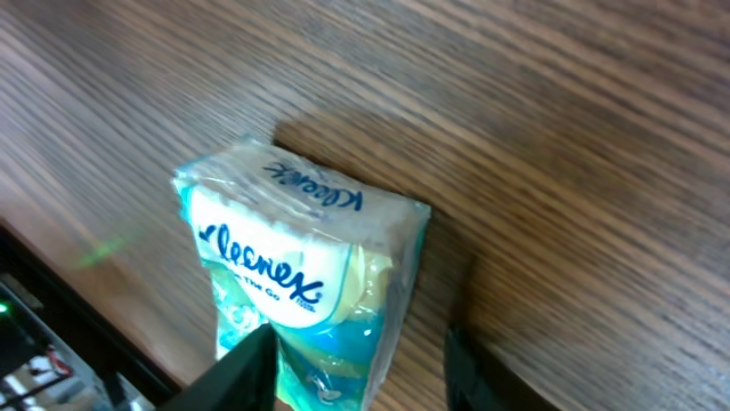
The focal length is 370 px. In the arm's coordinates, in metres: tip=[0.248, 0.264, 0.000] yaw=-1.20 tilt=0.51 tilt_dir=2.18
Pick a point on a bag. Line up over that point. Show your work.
Bag: pixel (310, 238)
Where the gripper would land: (360, 341)
Gap right in the image: about -0.006 m
Gap up in the image: about 0.037 m
Image right, in the arm's axes = (cos(yaw), sin(yaw)) = (cos(-1.20), sin(-1.20)) = (0.362, -0.932)
Image up, in the arm's axes = (-sin(yaw), cos(yaw)) = (0.932, 0.362)
Move = gap right * image right + gap up * image up = -0.006 * (0.362, -0.932) + 0.037 * (0.932, 0.362) = (0.032, 0.019) m
Goal = tip + move = (0.248, 0.264) + (0.032, 0.019) = (0.280, 0.283) m
Distance to move = sqrt(0.032^2 + 0.019^2) = 0.037 m
Lined up already (within 0.02 m)? 0.037 >= 0.02, so no
